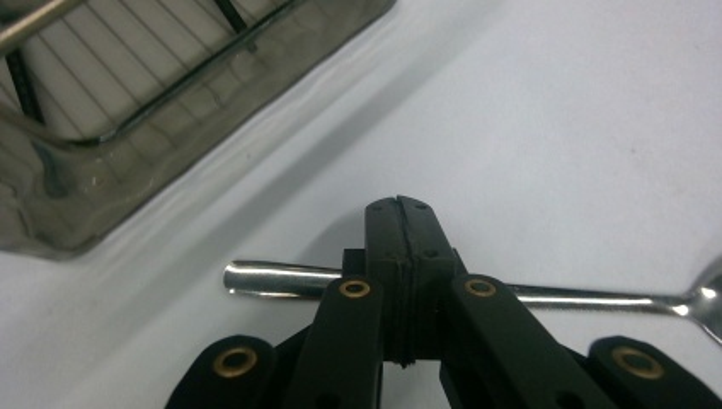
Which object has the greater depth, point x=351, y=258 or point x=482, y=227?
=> Point x=482, y=227
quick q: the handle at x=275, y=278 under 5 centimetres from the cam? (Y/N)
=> N
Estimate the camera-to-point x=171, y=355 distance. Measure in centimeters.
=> 10.5 centimetres
